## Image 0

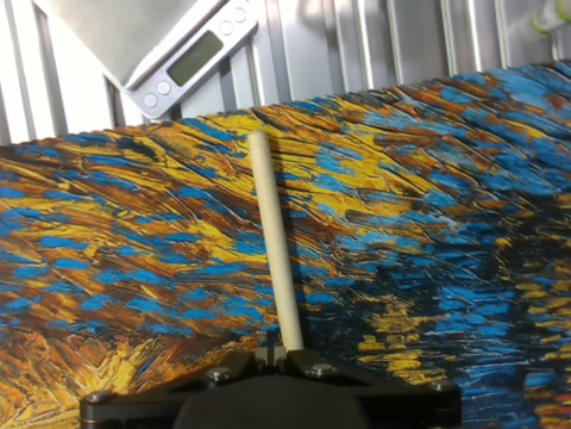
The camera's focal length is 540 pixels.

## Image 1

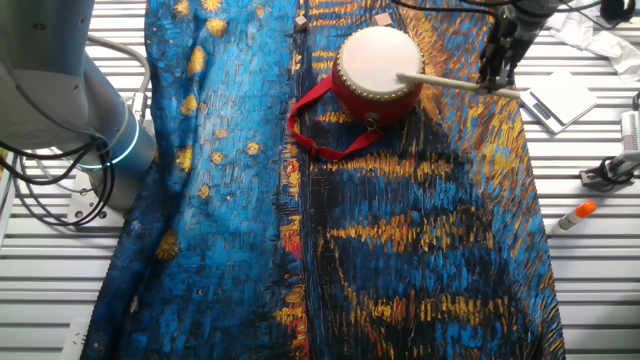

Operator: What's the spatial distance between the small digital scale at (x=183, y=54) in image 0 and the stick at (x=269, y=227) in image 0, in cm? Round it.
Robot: The direct distance between the small digital scale at (x=183, y=54) in image 0 and the stick at (x=269, y=227) in image 0 works out to 13 cm.
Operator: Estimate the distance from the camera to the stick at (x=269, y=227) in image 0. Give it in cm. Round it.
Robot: Along the camera's viewing axis, the stick at (x=269, y=227) in image 0 is 37 cm out.
